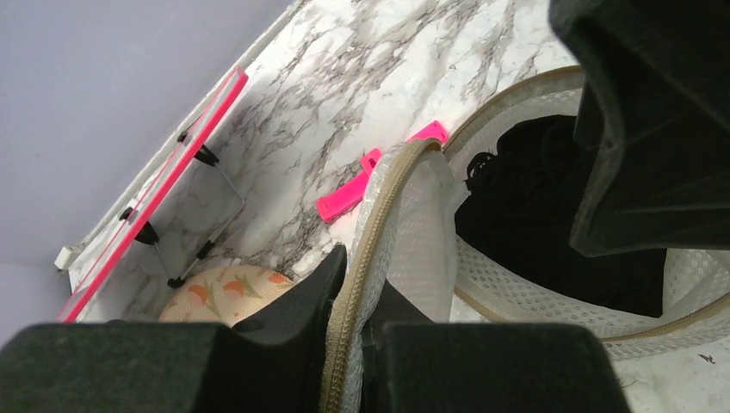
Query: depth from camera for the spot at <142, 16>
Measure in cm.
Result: 49.2
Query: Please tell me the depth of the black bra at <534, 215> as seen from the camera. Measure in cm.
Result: 23.2
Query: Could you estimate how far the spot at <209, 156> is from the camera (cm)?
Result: 52.7
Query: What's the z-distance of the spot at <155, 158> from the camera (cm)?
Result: 61.8
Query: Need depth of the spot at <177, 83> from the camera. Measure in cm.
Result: 57.4
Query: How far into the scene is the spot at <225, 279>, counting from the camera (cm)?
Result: 42.3
